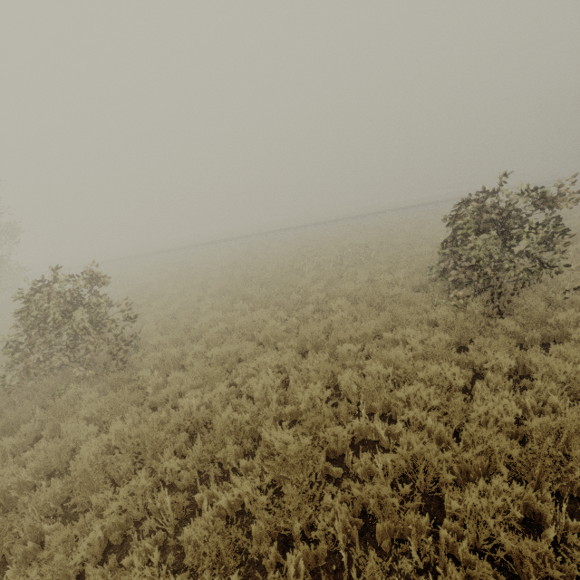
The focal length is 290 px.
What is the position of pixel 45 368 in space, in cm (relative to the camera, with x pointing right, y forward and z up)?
(-605, 719, -194)

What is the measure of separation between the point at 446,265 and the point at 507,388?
4.41 m

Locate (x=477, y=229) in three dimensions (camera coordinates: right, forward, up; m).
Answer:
(4.38, 6.79, 1.41)

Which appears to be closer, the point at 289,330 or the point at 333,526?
the point at 333,526

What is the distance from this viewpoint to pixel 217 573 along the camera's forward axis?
3074 mm

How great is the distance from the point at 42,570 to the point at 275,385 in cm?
369

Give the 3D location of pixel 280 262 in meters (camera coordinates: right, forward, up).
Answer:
(-0.53, 16.14, 1.54)

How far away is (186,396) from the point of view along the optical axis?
5.93 meters

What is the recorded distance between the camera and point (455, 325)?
6.55 metres

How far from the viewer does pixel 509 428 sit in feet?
13.5

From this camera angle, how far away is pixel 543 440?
3.87m

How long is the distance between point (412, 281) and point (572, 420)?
664 cm

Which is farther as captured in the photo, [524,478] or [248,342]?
[248,342]

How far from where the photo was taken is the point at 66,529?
3838 mm

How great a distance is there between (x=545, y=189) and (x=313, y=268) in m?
9.48

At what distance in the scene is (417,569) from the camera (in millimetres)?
2959

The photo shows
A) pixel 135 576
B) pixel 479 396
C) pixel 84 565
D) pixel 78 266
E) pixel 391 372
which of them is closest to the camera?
pixel 135 576

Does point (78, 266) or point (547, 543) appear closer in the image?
point (547, 543)

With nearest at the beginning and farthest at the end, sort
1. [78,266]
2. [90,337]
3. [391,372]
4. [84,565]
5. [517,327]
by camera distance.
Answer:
[84,565], [391,372], [517,327], [90,337], [78,266]

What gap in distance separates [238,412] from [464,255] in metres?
6.79

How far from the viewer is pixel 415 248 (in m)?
13.9

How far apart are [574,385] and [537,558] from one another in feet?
9.51

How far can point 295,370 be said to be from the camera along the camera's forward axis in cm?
660
